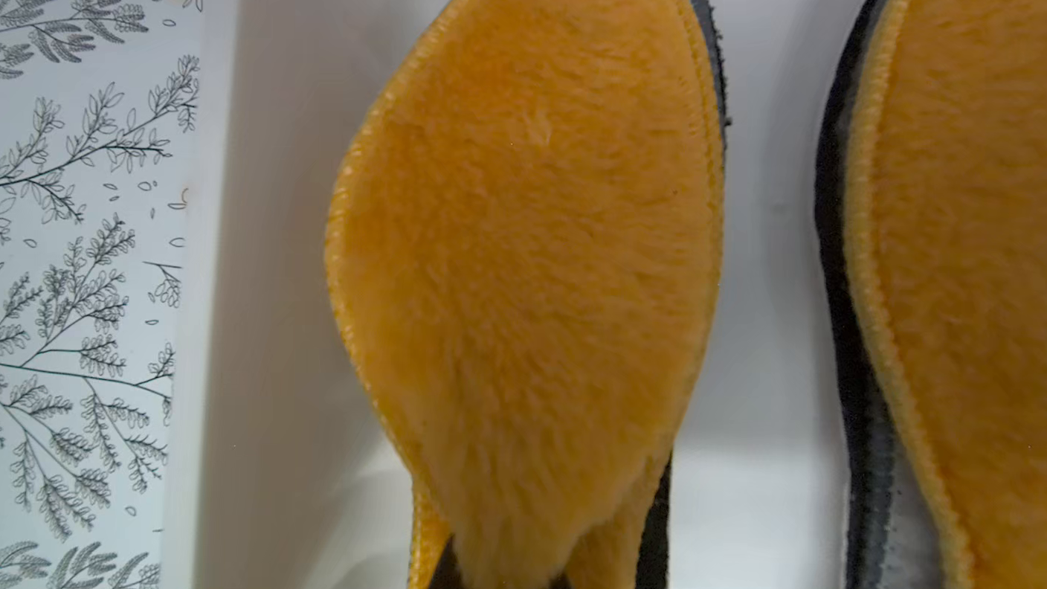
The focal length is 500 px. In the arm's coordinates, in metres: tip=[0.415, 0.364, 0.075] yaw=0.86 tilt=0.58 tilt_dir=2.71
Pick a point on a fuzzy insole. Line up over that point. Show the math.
Fuzzy insole: at (1023, 207)
Where the gripper would land: (494, 560)
Offset right in the picture ~ 0.107 m
Offset up in the picture ~ 0.066 m
Picture right, in the arm's axes = (cos(yaw), sin(yaw)) = (cos(0.86), sin(0.86)) = (0.652, 0.758)
Picture up, in the arm's axes = (-sin(yaw), cos(yaw)) = (-0.758, 0.652)
Move = offset right * picture right + offset up * picture up = 0.107 * (0.652, 0.758) + 0.066 * (-0.758, 0.652) = (0.020, 0.124) m
Target = tip + move = (0.415, 0.364) + (0.020, 0.124) = (0.435, 0.488) m
Length of the move = sqrt(0.020**2 + 0.124**2) = 0.126 m
Already lined up (within 0.02 m)? 0.126 >= 0.02, so no
